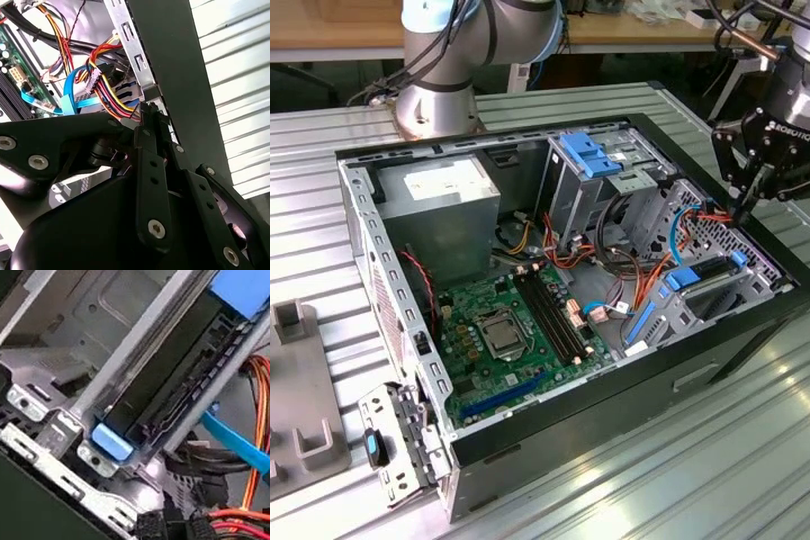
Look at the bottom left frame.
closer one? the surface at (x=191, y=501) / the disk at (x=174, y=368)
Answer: the disk at (x=174, y=368)
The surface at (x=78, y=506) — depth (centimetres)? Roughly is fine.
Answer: 19 centimetres
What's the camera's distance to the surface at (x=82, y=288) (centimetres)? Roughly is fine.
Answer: 34 centimetres
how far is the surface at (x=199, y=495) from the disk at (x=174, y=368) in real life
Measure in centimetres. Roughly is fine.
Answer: 12 centimetres
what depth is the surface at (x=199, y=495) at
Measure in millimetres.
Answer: 293 millimetres
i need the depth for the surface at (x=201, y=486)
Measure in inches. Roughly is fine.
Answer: 12 inches
